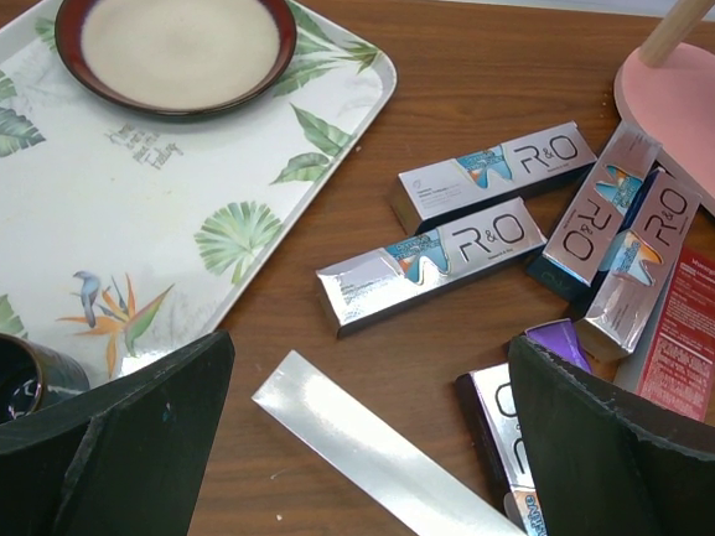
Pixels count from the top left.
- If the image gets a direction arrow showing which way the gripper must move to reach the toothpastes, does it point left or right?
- Right.
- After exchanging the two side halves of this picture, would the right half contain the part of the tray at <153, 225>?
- Yes.
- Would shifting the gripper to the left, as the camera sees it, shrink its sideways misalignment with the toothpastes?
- No.
